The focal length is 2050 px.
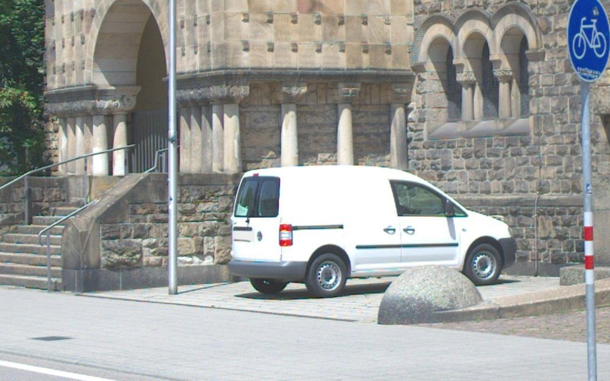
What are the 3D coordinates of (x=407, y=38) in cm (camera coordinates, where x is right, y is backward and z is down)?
(172, -3455, -253)

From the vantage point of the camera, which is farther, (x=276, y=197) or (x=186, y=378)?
(x=276, y=197)

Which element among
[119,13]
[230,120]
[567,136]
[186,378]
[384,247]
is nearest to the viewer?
[186,378]

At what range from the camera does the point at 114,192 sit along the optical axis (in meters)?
37.6

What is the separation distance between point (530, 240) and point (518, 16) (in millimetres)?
4122

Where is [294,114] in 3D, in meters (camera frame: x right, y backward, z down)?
(-0.17, -33.92, -1.25)

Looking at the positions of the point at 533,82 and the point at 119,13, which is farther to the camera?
the point at 119,13

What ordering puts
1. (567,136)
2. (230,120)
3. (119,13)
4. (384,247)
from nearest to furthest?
(384,247), (567,136), (230,120), (119,13)

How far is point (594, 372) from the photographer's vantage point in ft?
59.8

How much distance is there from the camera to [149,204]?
1264 inches

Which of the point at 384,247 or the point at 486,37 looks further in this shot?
the point at 486,37

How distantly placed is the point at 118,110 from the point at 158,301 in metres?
8.72

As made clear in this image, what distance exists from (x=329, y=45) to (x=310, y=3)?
765 millimetres

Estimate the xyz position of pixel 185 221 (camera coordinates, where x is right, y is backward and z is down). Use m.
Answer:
(-1.88, -32.48, 0.49)

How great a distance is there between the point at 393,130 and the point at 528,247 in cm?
536

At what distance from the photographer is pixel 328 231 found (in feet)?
93.2

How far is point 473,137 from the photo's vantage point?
33.8 meters

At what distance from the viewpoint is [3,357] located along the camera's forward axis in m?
21.4

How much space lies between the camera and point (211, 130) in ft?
113

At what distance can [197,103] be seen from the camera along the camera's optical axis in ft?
114

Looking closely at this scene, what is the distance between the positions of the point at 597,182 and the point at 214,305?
254 inches

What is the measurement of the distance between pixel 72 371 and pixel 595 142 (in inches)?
515

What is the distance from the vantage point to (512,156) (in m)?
32.8
